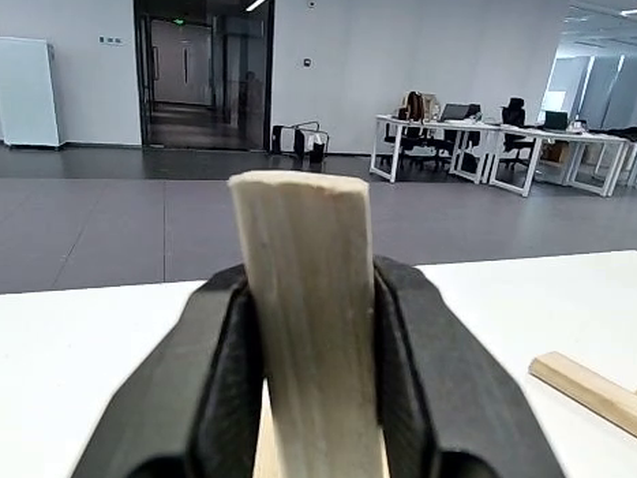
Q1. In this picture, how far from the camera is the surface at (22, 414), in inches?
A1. It's 12.1 in away.

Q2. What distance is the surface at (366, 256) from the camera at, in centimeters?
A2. Roughly 7.5 cm from the viewpoint.

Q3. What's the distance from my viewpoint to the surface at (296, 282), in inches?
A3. 3.0 in, roughly.

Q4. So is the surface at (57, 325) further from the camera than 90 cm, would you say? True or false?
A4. false

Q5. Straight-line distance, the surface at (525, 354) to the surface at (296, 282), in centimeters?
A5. Best guess: 44.0 cm.

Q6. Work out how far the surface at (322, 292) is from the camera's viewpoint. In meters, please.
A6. Roughly 0.077 m.

